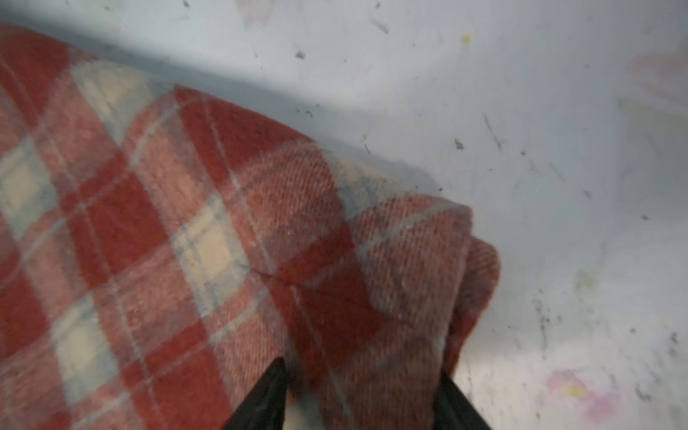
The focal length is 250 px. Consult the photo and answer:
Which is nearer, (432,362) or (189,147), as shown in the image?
(432,362)

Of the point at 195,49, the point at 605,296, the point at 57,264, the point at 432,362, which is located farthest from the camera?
the point at 195,49

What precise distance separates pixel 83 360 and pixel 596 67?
264mm

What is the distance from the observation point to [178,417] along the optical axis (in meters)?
0.108

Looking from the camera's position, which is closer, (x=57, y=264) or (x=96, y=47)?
(x=57, y=264)

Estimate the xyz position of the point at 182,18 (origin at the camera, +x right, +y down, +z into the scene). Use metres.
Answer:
(-0.091, -0.103, 0.147)

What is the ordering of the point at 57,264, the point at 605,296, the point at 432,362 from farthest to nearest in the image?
the point at 57,264 > the point at 605,296 > the point at 432,362

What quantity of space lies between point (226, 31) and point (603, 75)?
183 millimetres

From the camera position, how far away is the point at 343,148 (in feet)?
0.415

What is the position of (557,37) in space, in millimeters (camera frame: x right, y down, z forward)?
(94, -73, 110)

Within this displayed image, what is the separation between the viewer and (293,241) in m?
0.096

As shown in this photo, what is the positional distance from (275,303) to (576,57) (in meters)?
0.161

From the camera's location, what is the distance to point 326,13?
0.131 meters

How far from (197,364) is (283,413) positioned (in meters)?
0.048

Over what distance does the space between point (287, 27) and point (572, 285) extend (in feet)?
0.587

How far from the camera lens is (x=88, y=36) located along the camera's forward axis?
16.0 centimetres

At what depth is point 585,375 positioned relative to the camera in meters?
0.102

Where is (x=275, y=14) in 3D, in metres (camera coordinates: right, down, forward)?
(-0.036, -0.098, 0.137)

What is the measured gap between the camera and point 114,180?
0.384 feet

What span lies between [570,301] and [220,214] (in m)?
0.154

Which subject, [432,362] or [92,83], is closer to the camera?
[432,362]

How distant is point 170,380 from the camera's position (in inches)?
4.33

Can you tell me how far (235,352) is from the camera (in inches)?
4.06
